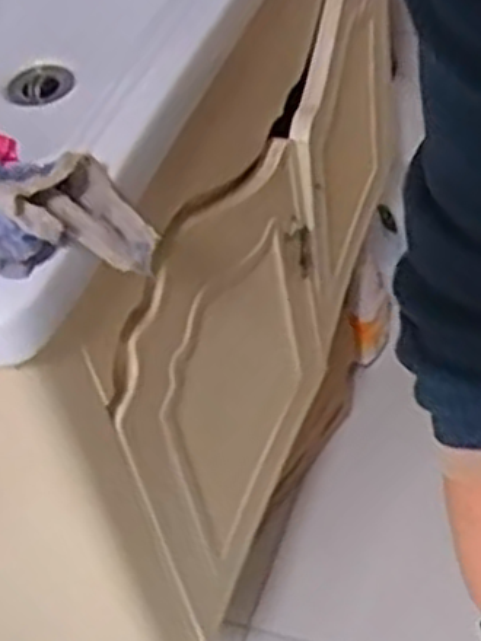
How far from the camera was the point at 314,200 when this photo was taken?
3.212 feet

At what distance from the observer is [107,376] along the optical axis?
0.663 metres

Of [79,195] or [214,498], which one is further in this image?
[214,498]

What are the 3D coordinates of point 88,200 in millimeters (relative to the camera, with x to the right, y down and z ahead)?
(-85, -68, 575)

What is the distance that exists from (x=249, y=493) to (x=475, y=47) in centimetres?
76.7

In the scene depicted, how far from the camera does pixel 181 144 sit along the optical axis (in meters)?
0.680

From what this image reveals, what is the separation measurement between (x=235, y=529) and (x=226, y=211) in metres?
0.314

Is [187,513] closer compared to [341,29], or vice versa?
[187,513]

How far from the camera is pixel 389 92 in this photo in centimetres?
126.7

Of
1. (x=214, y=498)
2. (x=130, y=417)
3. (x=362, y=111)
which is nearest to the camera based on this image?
(x=130, y=417)

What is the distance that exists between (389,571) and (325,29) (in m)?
0.733

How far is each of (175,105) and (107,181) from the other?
0.294 feet

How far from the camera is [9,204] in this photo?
1.667 feet

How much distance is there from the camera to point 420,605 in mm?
1320

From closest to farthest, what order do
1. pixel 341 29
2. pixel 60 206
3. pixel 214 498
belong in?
1. pixel 60 206
2. pixel 214 498
3. pixel 341 29

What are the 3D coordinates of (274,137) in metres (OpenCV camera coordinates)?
(0.030, -0.163, 0.888)

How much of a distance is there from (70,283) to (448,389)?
0.285m

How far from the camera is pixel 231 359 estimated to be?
0.876 m

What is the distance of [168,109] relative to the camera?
635mm

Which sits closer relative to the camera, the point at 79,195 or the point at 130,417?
the point at 79,195

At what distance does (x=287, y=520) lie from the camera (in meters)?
1.382

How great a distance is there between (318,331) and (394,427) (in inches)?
15.70

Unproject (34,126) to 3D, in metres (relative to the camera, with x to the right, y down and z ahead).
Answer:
(-0.189, -0.180, 0.939)
